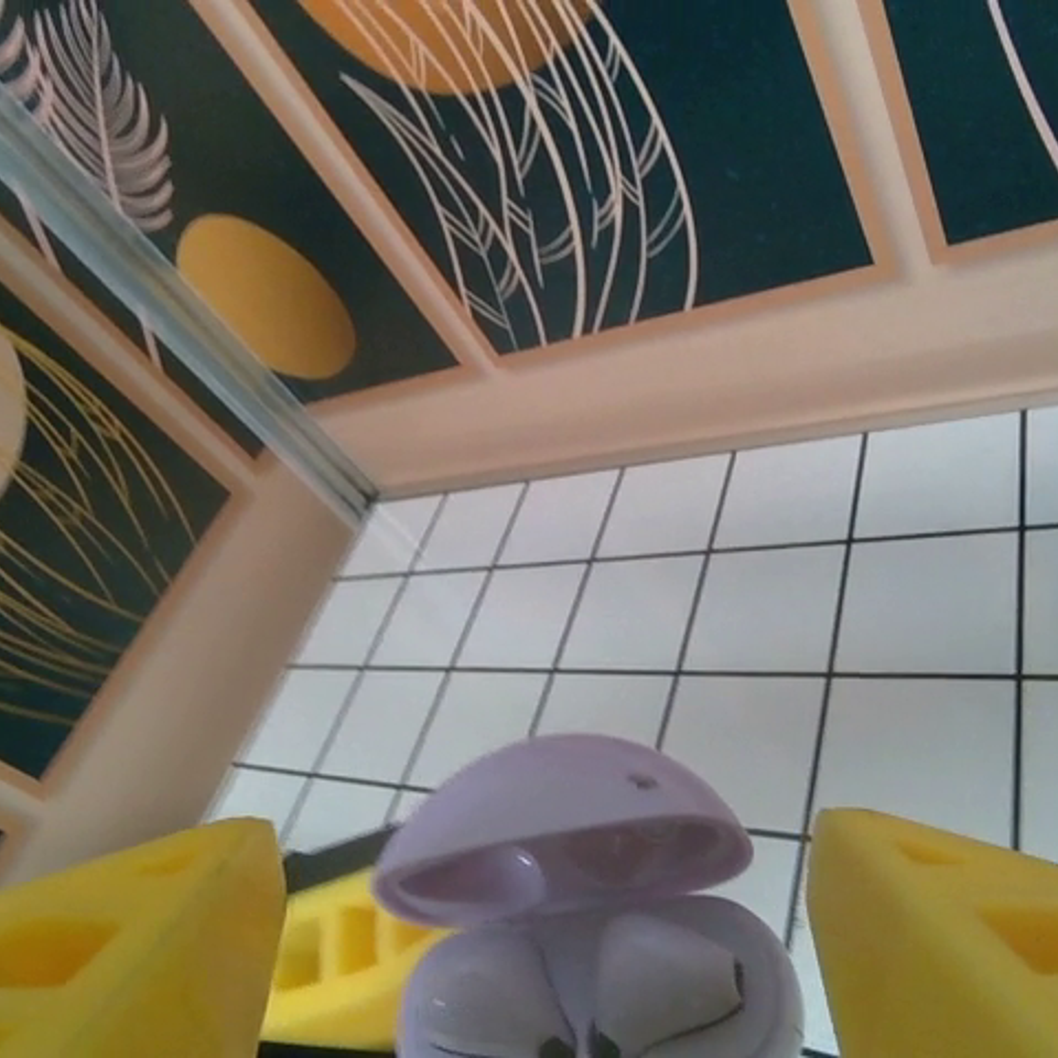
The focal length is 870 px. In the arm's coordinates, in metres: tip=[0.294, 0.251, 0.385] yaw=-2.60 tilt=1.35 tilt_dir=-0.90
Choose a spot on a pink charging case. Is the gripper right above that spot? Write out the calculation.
Pink charging case: at (560, 836)
Where the gripper would land: (587, 896)
Offset right in the image ≈ -0.001 m
Offset up in the image ≈ 0.005 m
Image right, in the arm's axes = (cos(yaw), sin(yaw)) = (cos(-2.60), sin(-2.60)) = (-0.857, -0.516)
Image up, in the arm's axes = (-sin(yaw), cos(yaw)) = (0.516, -0.857)
Move = offset right × image right + offset up × image up = -0.001 × (-0.857, -0.516) + 0.005 × (0.516, -0.857) = (0.003, -0.004) m
Target = tip + move = (0.294, 0.251) + (0.003, -0.004) = (0.297, 0.247) m
Length of the move = √(0.003² + (-0.004)²) = 0.005 m
Lined up (within 0.02 m)? 0.005 < 0.02, so yes
